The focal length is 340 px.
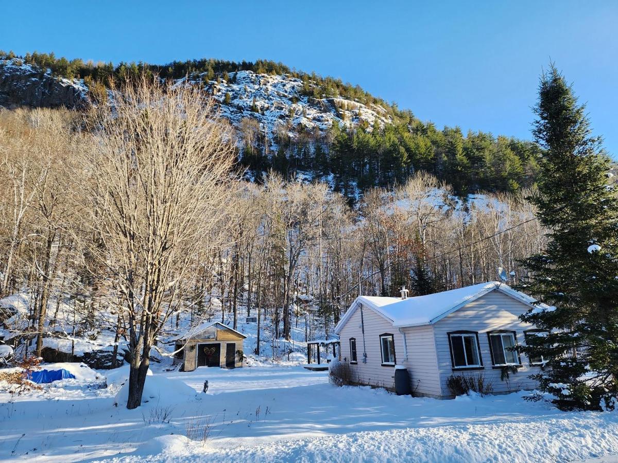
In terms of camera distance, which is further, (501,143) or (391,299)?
(501,143)

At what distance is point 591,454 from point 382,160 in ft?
188

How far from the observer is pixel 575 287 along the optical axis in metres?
9.52

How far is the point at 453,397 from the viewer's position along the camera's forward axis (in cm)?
1141

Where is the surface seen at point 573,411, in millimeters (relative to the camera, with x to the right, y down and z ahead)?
(6765, 4604, 8641)

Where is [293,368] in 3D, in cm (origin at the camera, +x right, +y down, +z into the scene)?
(-114, 992, 2452)

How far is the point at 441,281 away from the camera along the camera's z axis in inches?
1316

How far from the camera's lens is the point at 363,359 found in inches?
607

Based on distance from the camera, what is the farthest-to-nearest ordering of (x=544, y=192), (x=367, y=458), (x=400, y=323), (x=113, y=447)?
(x=400, y=323)
(x=544, y=192)
(x=113, y=447)
(x=367, y=458)

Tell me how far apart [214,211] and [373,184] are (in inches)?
1894

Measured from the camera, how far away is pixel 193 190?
29.9ft

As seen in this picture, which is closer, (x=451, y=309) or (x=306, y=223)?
(x=451, y=309)

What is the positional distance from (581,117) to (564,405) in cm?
852

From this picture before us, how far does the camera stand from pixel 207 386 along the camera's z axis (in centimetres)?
1486

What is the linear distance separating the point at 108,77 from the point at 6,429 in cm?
859

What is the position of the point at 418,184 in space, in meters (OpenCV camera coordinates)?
(10.82, -4.61, 33.41)

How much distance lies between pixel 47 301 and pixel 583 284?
24.1 m

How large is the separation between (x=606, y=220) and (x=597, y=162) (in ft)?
6.05

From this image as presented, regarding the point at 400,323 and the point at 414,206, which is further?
the point at 414,206

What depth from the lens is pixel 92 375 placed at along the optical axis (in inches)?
677

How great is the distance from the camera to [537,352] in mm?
9695

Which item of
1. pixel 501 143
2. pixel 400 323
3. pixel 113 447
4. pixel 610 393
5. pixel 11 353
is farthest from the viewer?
pixel 501 143

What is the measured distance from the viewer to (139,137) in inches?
365
